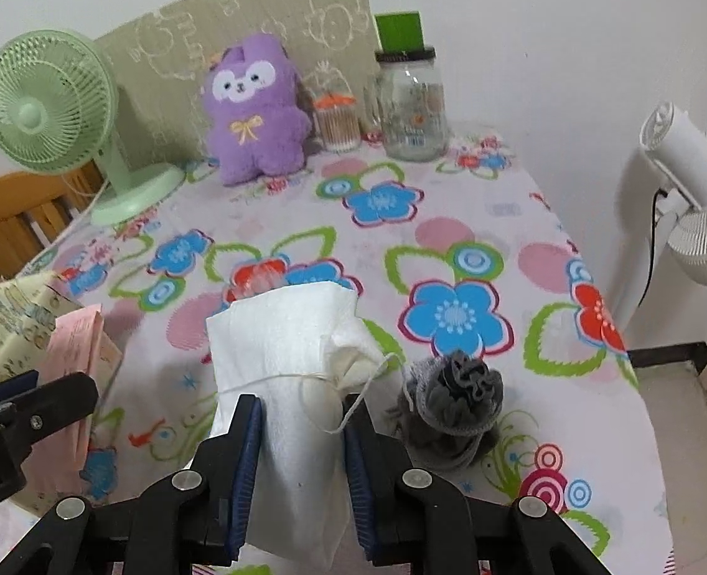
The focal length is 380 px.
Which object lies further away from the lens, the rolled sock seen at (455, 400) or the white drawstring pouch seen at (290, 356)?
The rolled sock
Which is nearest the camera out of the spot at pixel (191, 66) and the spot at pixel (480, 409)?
The spot at pixel (480, 409)
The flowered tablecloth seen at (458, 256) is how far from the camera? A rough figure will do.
311 mm
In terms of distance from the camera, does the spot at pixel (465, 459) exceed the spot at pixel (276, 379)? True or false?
True
